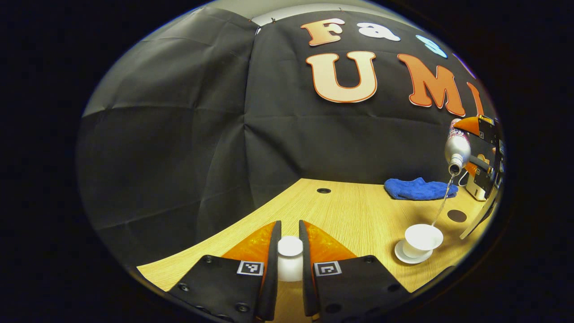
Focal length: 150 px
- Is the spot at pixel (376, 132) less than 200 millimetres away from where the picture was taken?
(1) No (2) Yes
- (1)
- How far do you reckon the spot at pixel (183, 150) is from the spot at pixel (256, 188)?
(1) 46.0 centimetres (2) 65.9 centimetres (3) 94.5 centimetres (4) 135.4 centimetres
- (1)
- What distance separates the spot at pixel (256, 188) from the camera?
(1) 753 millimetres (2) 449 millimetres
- (1)
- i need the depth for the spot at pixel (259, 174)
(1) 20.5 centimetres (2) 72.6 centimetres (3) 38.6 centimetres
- (2)
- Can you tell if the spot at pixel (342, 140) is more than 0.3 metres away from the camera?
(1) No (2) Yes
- (2)
